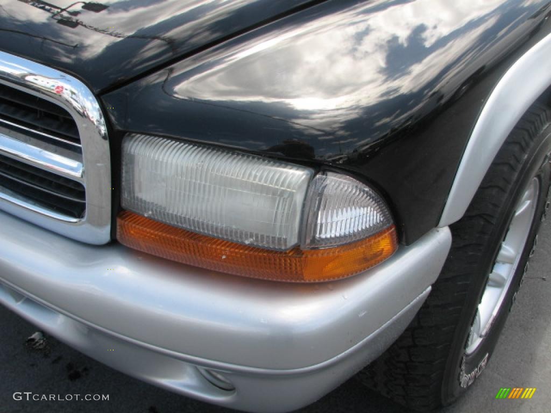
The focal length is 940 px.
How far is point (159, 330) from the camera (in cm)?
155.3
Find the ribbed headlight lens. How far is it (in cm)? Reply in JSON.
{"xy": [249, 213], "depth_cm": 152.4}
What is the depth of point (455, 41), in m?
1.642
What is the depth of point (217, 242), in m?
1.564
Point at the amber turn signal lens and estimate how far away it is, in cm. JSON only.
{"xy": [253, 255], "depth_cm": 154.7}
